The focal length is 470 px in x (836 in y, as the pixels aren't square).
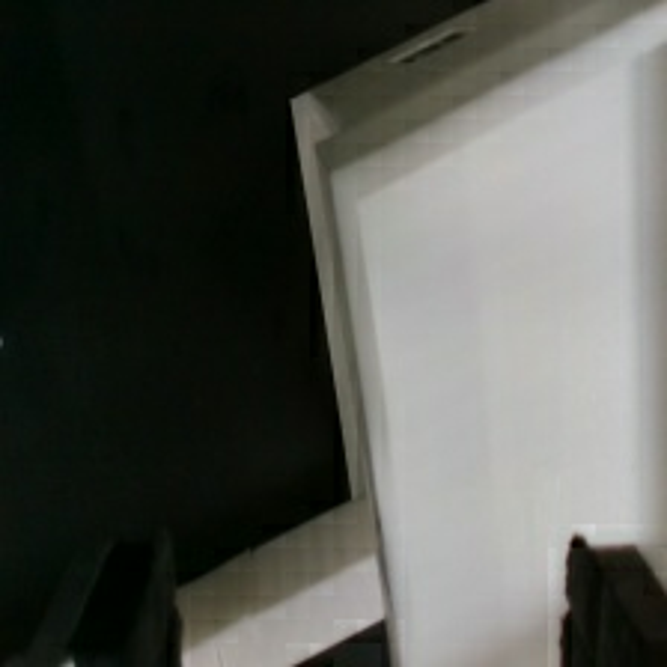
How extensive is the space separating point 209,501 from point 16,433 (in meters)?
0.08

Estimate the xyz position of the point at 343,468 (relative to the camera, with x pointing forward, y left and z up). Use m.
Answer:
(0.235, -0.003, -0.040)

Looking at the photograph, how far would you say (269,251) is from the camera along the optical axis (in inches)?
8.27

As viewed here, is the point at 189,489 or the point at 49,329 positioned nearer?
the point at 49,329

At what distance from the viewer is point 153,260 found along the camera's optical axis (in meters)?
0.20

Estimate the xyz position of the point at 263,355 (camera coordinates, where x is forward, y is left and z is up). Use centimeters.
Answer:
(21.8, 3.5, -0.7)

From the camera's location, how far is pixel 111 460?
0.705 ft

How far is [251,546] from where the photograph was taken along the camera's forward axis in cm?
23.4

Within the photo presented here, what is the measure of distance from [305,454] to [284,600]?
4.1cm

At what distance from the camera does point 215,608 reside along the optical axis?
215mm

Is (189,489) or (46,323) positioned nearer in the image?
(46,323)

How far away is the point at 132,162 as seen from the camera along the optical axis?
194 millimetres

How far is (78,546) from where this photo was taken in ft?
0.72

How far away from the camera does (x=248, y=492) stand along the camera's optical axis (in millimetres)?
229

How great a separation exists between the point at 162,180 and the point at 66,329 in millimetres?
55

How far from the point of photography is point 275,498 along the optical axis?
0.23 meters

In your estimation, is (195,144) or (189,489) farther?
(189,489)

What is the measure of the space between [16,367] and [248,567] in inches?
4.42

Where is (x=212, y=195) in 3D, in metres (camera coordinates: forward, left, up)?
(0.202, 0.054, 0.032)

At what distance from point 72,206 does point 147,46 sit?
48 mm
